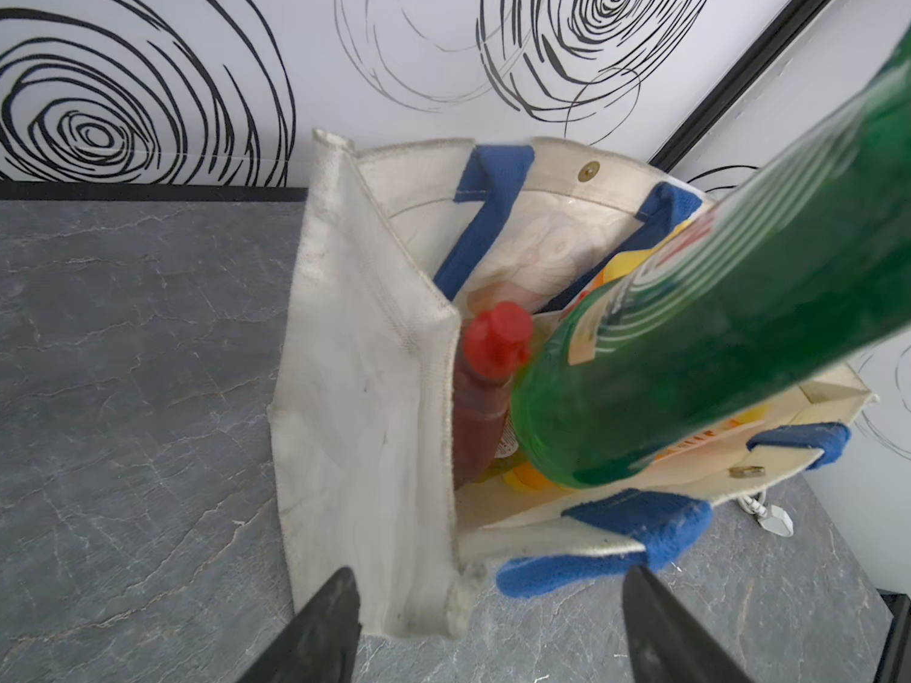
sideways + vertical offset from gripper axis to the red bottle near column 496, row 338
Right: 3 mm; up: 12 mm.
Need depth of the red bottle near column 496, row 338 from the camera.
A) 116 mm
B) 179 mm
B)
